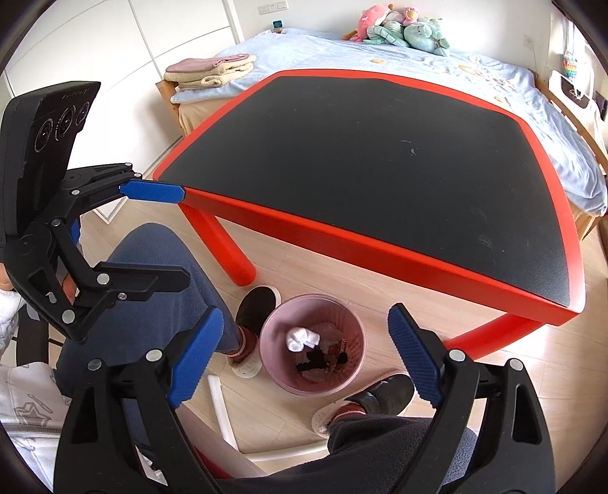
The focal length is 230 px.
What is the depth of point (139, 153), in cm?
118.1
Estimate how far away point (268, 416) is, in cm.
51.4
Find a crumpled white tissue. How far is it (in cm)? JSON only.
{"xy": [301, 339], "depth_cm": 49.6}
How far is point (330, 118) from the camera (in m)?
0.348
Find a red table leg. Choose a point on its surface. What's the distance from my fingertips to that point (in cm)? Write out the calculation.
Where the fingertips would meet: pixel (305, 311), depth: about 12.9 cm
Red table leg: pixel (222, 247), depth: about 57.8 cm
Ahead = object depth - fingertip depth = 57.8 - 12.9 = 44.9 cm
Right of the fingertips: about -20.8 cm
Down from the fingertips: about -3.4 cm
Distance = sqrt(ahead^2 + right^2 + down^2) = sqrt(44.9^2 + (-20.8)^2 + (-3.4)^2) = 49.6 cm
